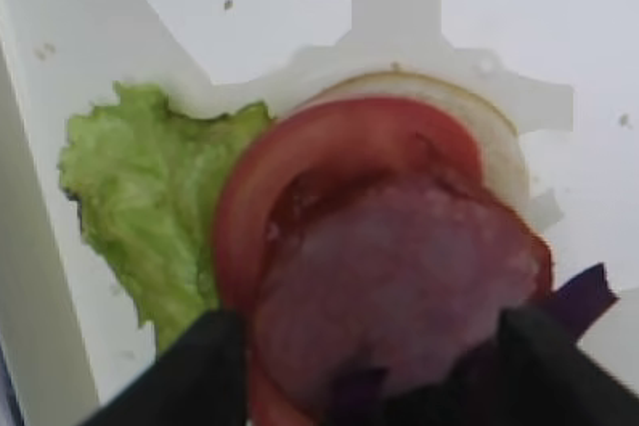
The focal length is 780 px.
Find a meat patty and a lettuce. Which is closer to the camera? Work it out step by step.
Meat patty: pixel (402, 278), depth ≈ 16.1 cm
Lettuce: pixel (145, 169), depth ≈ 18.9 cm
Comparison: 16.1 < 18.9
Closer to the camera: meat patty
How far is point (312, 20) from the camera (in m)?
0.188
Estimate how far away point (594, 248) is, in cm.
20.2
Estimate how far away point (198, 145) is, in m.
0.176
